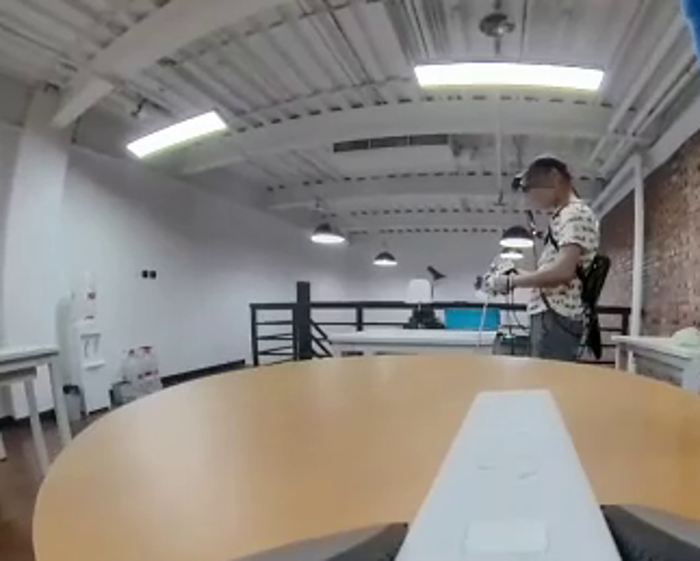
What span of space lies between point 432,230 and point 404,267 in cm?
65.8

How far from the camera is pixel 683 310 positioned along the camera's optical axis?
1615 mm

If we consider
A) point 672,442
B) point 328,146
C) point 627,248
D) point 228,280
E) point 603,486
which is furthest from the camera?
point 228,280

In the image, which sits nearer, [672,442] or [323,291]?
[672,442]

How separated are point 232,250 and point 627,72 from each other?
456.1cm

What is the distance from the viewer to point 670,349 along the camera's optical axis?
0.84m

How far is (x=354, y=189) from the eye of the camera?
4527 mm

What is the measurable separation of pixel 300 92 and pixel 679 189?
3338 millimetres

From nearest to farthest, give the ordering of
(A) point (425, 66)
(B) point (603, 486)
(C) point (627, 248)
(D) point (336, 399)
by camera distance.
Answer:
(B) point (603, 486)
(D) point (336, 399)
(A) point (425, 66)
(C) point (627, 248)

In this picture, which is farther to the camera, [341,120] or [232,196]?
[232,196]

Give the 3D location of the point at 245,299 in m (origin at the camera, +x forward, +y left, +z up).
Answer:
(4.735, 1.406, -0.232)

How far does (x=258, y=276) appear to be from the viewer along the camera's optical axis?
16.063 ft

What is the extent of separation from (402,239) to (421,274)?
0.59 meters

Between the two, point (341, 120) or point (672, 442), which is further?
point (341, 120)

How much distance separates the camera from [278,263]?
16.875ft

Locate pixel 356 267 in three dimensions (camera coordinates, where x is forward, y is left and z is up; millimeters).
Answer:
(5096, -91, 194)

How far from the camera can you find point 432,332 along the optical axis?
1755 millimetres

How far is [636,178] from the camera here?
2.40 metres

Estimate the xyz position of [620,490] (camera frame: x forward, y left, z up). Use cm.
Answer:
(15.2, -19.2, -15.6)

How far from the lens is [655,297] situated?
207.5 cm

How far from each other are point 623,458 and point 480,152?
143.64 inches

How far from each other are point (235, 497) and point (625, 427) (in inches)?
16.72

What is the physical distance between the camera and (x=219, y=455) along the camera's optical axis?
342 mm
